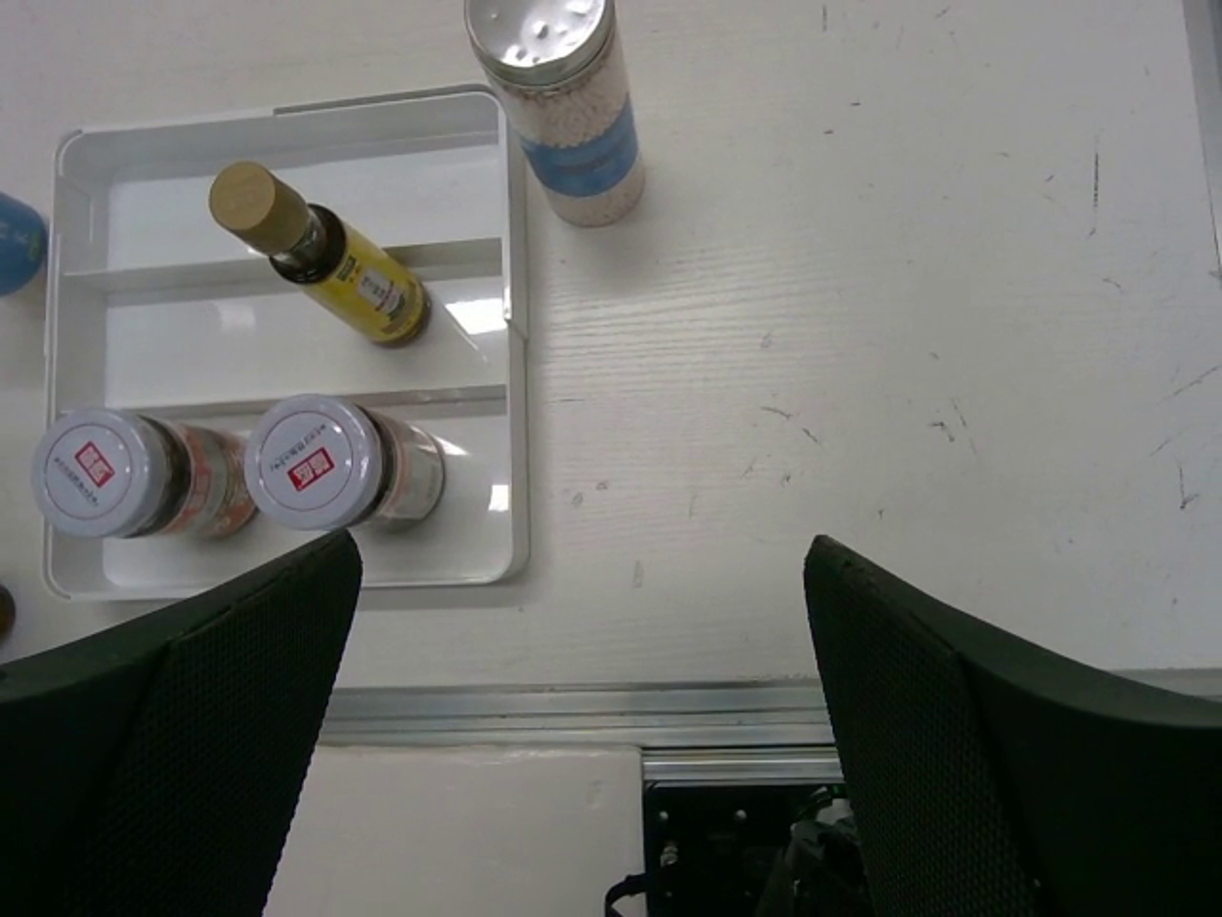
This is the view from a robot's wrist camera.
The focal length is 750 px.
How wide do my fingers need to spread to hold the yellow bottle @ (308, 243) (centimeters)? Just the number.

3.3

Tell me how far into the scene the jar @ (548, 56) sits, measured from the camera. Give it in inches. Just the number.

11.1

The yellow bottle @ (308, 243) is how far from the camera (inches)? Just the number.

12.2

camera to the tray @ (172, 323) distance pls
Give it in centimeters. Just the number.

44.7

